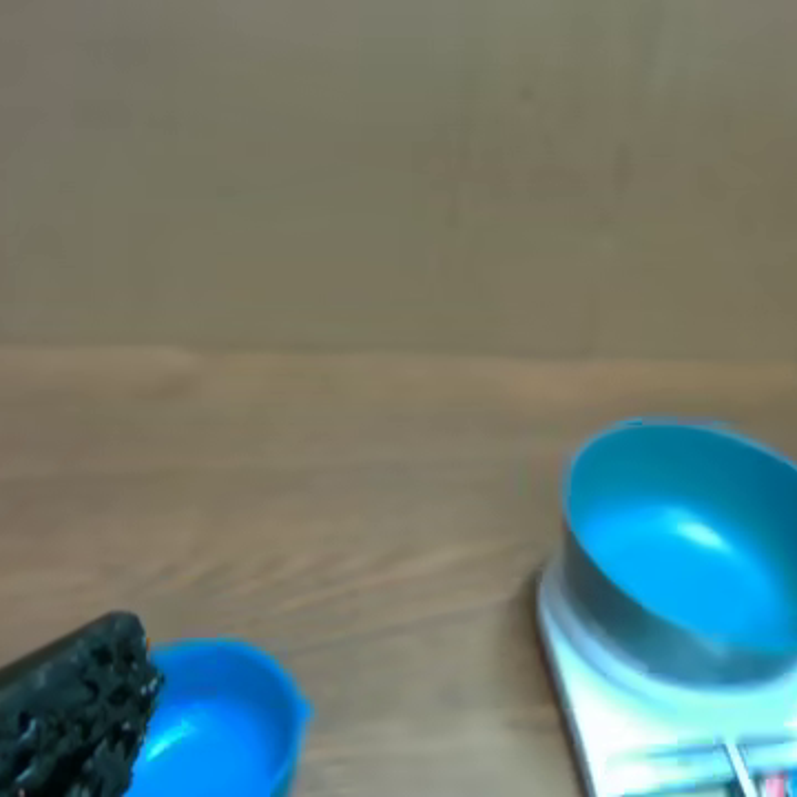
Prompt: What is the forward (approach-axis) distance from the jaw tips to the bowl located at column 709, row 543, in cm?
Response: It's 29.9 cm.

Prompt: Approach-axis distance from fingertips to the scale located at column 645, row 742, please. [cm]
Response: I'd say 17.5 cm.

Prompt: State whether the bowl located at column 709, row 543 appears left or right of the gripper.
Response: The answer is right.

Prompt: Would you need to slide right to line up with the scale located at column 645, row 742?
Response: yes

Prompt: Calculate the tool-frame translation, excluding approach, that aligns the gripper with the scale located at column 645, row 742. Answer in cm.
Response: Move 7.1 cm to the right and 23.8 cm down.

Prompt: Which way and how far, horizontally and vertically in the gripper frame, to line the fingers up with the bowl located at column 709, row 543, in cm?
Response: In the end effector's frame, pointing the fingers straight at the bowl located at column 709, row 543 calls for a shift of 13.1 cm to the right and 21.0 cm down.

